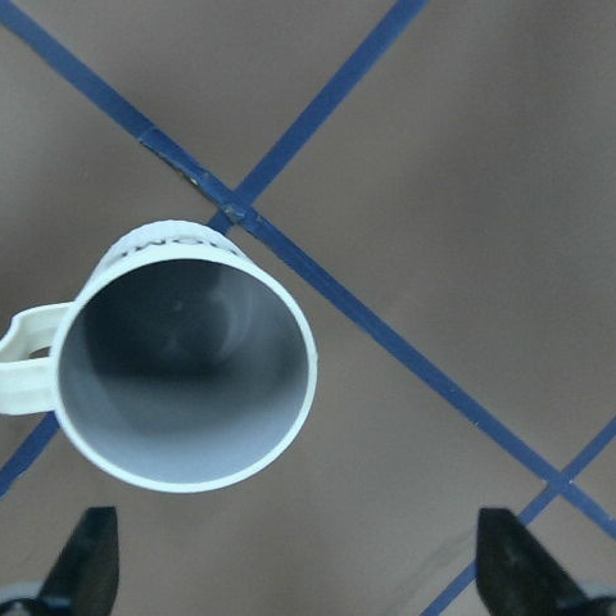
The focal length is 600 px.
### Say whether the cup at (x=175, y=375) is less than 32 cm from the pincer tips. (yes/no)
yes

